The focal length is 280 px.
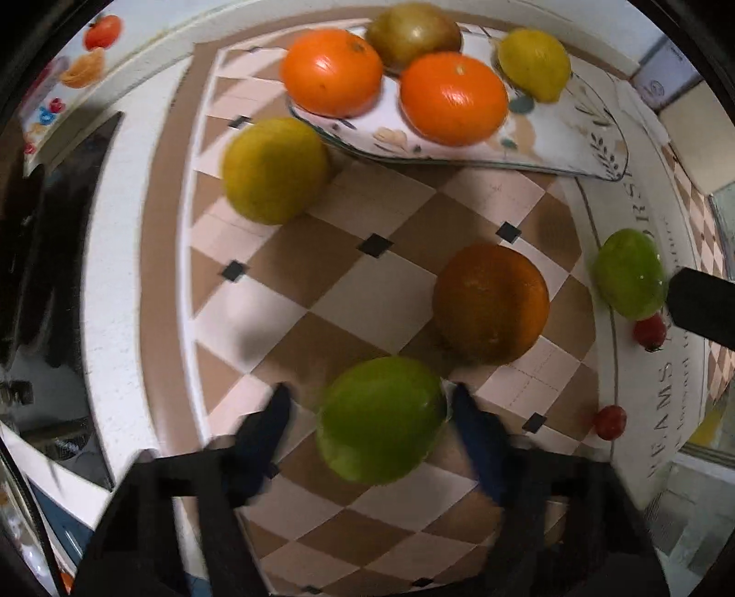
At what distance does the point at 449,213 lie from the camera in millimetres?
154

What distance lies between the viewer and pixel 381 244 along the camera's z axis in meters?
0.153

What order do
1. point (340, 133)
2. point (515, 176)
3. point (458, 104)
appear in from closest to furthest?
point (458, 104)
point (340, 133)
point (515, 176)

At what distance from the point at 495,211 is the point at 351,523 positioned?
0.214 metres

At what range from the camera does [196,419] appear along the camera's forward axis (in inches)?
5.66

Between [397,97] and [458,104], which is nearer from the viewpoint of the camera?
[458,104]

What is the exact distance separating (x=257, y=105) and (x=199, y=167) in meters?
0.066

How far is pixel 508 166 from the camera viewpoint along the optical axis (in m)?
0.129

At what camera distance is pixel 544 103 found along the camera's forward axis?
0.510 ft

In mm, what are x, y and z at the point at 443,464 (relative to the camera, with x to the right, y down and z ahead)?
(43, 89, 143)

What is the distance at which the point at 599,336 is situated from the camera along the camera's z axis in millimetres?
149

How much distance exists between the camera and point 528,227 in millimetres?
154

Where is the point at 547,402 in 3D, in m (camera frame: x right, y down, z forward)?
(0.112, 0.057, 0.146)

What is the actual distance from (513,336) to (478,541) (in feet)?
0.516

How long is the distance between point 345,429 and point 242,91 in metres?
0.255

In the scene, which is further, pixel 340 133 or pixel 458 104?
pixel 340 133

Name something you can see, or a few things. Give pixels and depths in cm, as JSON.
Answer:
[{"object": "round green fruit", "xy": [381, 420], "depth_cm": 10.1}, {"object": "checked cloth", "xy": [368, 299], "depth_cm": 15.0}, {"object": "flowery plate", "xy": [574, 138], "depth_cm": 15.3}]

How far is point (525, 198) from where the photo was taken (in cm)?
15.6
